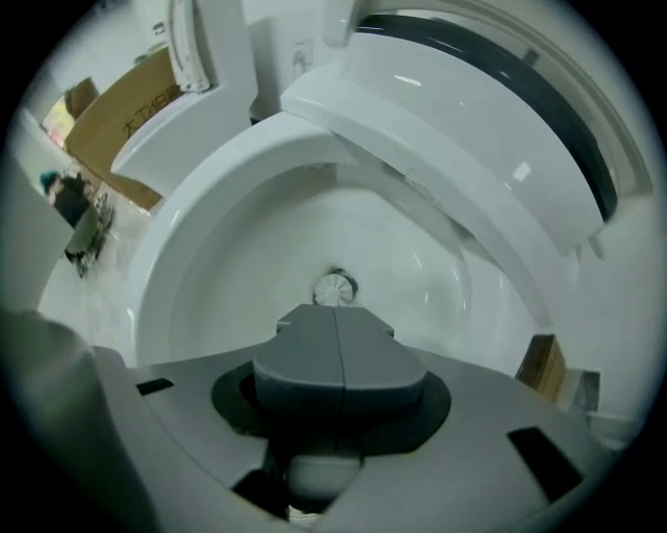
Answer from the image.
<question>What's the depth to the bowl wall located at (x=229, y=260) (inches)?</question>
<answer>I'd say 8.2 inches.</answer>
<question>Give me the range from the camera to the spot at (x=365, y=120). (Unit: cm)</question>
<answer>The spot at (x=365, y=120) sits about 11.7 centimeters away.</answer>
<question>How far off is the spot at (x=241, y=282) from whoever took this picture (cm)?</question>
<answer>About 23.4 centimeters from the camera.</answer>
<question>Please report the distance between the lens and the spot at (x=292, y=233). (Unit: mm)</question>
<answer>266 millimeters or so.</answer>
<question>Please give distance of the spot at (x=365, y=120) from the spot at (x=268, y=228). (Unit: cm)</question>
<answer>My estimate is 19.6 centimeters.</answer>
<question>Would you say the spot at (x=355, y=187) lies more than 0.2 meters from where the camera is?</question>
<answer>Yes.</answer>
